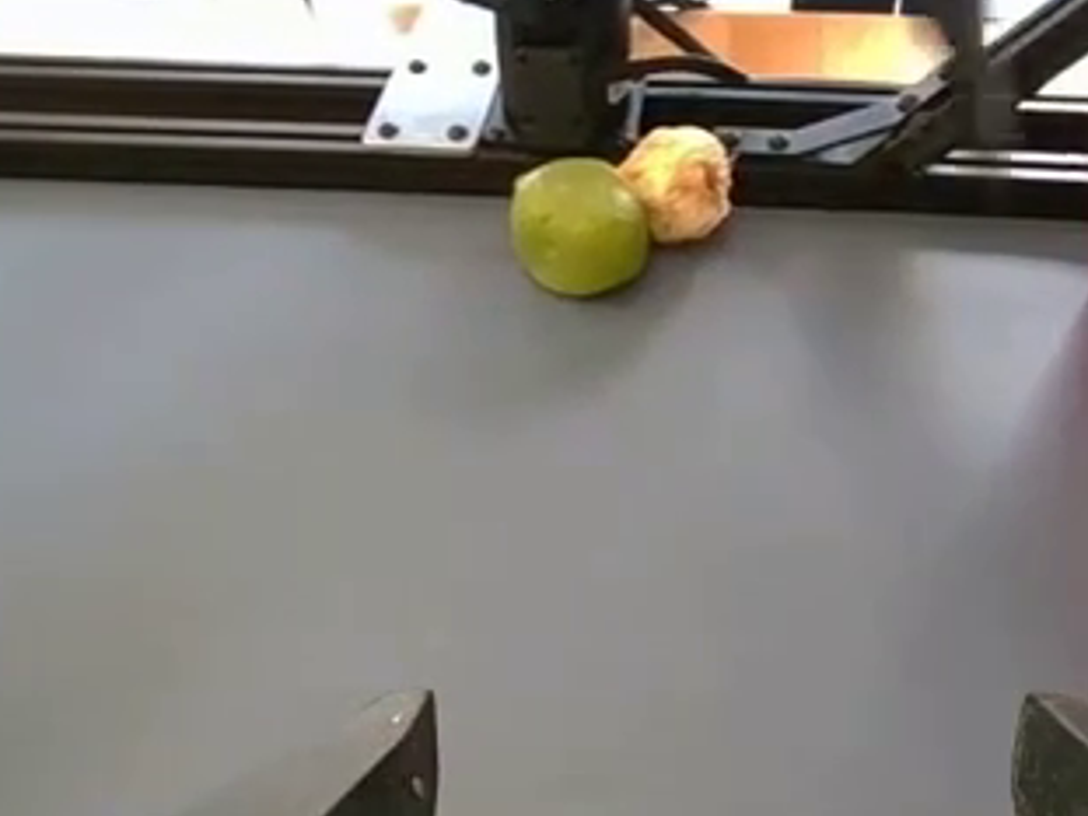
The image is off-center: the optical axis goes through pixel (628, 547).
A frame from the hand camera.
- Give the position of the lime in the camera frame (x forward, y right, z down), in meters.
= (0.426, -0.020, -0.119)
- Where would the garlic bulb be in the camera's coordinate system (x forward, y right, z down)? Give x, y, z in meters.
= (0.439, 0.018, -0.143)
